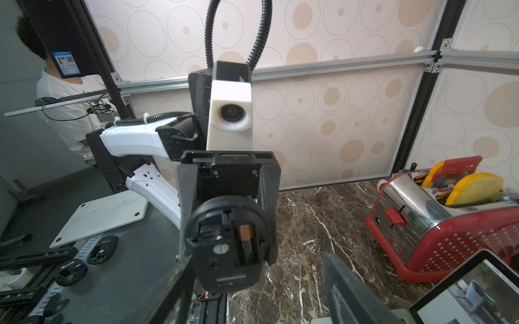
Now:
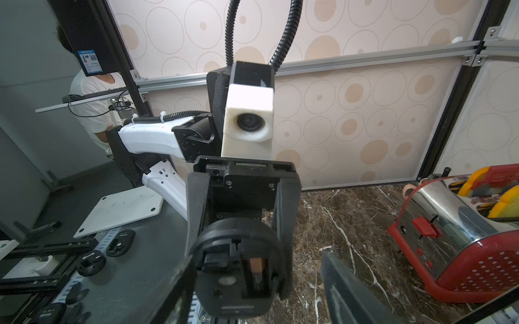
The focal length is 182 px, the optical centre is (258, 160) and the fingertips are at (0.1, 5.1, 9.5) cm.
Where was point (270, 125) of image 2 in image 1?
[250, 115]
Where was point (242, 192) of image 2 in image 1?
[228, 181]
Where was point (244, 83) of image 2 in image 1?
[225, 79]
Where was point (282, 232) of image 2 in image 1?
[266, 208]
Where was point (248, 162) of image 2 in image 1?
[232, 153]
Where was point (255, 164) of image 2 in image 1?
[239, 155]
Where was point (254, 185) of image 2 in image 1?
[238, 173]
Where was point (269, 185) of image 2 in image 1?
[252, 172]
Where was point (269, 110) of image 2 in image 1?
[249, 101]
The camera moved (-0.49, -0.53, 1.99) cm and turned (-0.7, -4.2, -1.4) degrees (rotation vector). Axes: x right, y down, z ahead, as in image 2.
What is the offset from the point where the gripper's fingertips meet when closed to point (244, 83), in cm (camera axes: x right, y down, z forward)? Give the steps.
Match in image 1: (225, 79)
Lens distortion: small
Corrected for the turn = (225, 79) rotated by (0.7, 4.2, 1.4) degrees = (240, 77)
Shift in y = 77 - 83 = -6 px, too small to triangulate
Estimated depth ≈ 11.8 cm
Right of the camera ≈ -0.9 cm
Down from the camera ≈ -4.7 cm
Offset = (right, down, depth) - fingertips = (-0.9, -4.7, 11.8) - (0.1, 5.1, 9.5) = (-1.0, -9.8, 2.3) cm
Between the fingers? no
